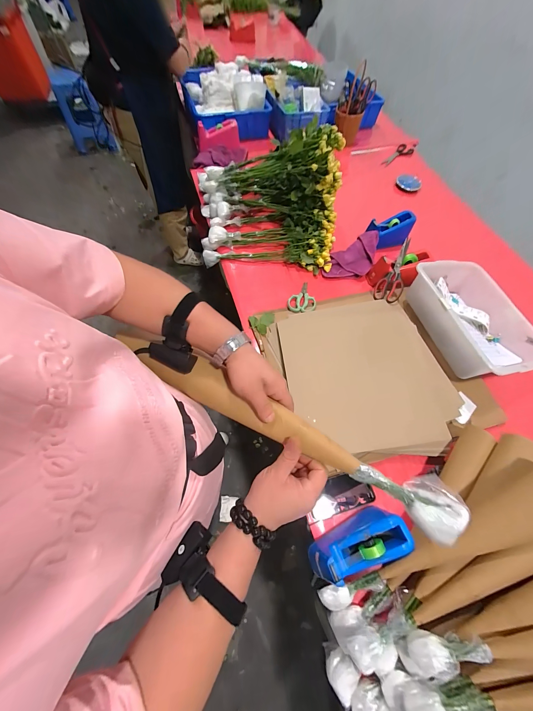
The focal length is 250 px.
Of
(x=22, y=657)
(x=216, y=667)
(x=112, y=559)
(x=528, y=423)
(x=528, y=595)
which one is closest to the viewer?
(x=22, y=657)

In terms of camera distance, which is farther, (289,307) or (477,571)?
(289,307)

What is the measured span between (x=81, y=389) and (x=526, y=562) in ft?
2.546

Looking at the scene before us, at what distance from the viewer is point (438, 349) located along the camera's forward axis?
784 millimetres

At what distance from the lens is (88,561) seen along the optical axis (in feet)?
0.596

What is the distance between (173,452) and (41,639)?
0.155m

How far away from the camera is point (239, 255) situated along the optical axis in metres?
0.973

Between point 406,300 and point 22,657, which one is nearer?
point 22,657

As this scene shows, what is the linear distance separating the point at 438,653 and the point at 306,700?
1.043m

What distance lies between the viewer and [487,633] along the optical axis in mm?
441

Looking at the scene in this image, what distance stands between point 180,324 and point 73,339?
0.448 feet

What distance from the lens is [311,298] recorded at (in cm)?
87.9

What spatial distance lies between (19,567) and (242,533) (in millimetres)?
224

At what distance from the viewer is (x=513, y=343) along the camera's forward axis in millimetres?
811

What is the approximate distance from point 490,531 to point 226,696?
132.6 cm

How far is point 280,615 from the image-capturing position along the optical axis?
1.127 meters

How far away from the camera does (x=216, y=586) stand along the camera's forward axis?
0.288m

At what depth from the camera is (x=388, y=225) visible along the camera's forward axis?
3.213ft

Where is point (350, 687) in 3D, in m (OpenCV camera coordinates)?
(0.159, 0.627, 0.475)

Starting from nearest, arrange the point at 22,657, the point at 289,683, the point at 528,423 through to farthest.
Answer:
the point at 22,657, the point at 528,423, the point at 289,683

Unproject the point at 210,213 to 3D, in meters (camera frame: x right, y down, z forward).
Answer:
(-0.236, -0.601, 1.063)

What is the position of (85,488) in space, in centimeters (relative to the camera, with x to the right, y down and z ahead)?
(-14.2, 10.4, 19.6)

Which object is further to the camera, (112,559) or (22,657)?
(112,559)
